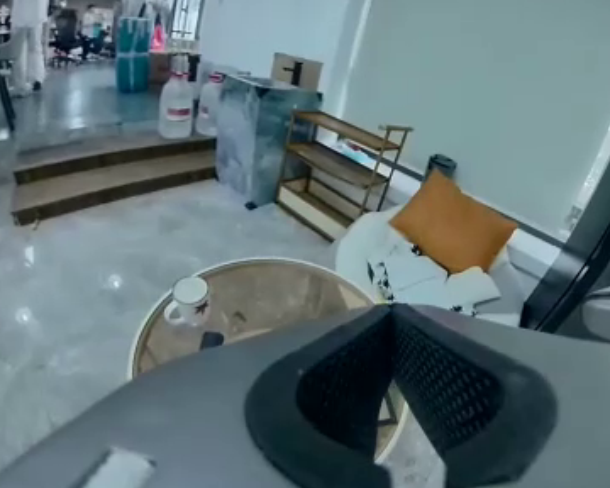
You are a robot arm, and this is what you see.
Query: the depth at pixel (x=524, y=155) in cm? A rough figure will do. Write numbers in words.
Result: One hundred centimetres
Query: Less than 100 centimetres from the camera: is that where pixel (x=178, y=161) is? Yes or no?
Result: No
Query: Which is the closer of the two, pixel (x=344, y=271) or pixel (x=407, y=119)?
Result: Pixel (x=344, y=271)
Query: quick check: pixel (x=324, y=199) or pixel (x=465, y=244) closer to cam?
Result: Pixel (x=465, y=244)
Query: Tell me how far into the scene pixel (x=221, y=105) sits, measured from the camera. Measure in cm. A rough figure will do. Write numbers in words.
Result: One hundred sixty-one centimetres
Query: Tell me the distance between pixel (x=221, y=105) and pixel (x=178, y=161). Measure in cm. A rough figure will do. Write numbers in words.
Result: Fifty-seven centimetres
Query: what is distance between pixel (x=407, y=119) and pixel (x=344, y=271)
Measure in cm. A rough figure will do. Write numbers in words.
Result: One hundred eight centimetres
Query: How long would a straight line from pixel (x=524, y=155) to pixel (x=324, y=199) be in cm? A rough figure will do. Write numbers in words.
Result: One hundred thirty-five centimetres
